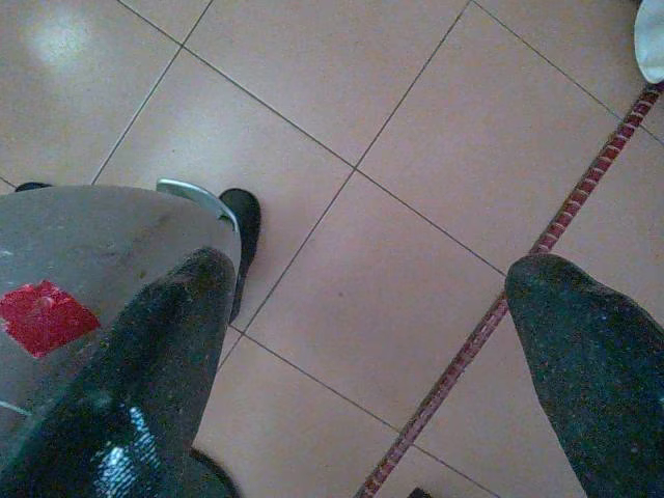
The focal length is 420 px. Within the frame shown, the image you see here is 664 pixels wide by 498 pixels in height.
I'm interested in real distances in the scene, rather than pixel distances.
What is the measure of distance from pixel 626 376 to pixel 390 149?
0.575 metres

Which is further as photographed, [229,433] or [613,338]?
[229,433]

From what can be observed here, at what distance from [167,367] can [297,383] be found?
625mm

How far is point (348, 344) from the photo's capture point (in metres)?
0.651

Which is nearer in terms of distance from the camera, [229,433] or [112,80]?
[112,80]

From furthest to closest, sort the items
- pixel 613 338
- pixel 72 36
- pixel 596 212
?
pixel 596 212, pixel 72 36, pixel 613 338

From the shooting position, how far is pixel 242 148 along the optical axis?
0.598m

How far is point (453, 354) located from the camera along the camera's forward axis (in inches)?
26.12

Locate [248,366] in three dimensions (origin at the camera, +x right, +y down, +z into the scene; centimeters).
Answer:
(-13.0, 19.1, 65.2)

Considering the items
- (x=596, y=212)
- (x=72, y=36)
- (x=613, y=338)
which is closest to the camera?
(x=613, y=338)

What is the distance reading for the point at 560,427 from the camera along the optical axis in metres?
0.080

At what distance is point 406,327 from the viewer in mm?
653

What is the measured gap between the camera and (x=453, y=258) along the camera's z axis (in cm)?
64.4

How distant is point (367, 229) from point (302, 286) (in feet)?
0.432

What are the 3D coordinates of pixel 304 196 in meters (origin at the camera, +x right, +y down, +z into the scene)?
(-0.040, -0.070, 0.613)

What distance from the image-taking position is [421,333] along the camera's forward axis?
0.656 meters

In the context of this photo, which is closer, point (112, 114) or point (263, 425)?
point (112, 114)

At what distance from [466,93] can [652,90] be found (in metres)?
0.284

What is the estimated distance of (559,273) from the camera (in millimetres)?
83

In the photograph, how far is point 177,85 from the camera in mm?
578

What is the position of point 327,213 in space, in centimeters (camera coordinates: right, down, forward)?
(-0.7, -4.6, 62.3)

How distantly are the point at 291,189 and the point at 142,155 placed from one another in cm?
21.4

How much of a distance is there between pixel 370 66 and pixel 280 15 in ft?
0.468
